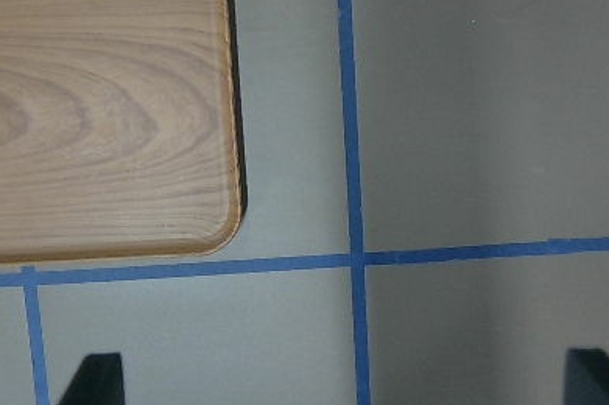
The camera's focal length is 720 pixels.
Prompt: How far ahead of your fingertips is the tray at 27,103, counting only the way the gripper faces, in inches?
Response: 14.0 in.

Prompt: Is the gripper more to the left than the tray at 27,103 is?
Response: No.

